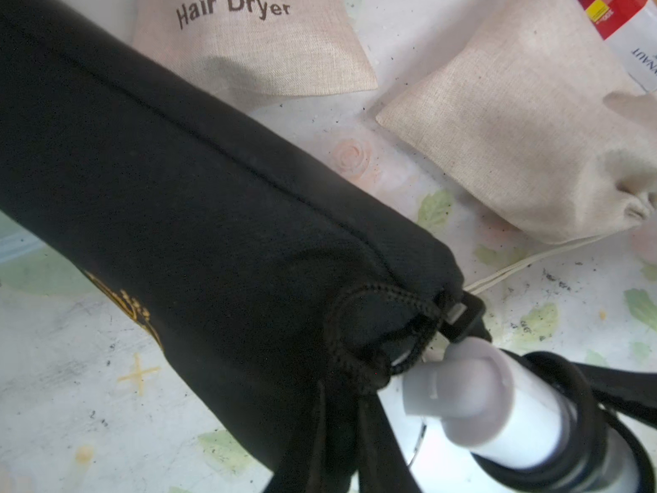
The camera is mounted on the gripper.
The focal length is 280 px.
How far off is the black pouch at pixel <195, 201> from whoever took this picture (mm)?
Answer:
106
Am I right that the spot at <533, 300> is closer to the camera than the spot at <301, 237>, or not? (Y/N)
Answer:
N
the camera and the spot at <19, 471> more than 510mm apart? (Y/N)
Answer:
N
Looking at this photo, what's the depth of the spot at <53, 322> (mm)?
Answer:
240
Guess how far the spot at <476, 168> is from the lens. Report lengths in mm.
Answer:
223
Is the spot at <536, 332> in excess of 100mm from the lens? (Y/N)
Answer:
Y
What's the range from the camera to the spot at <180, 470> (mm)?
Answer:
231
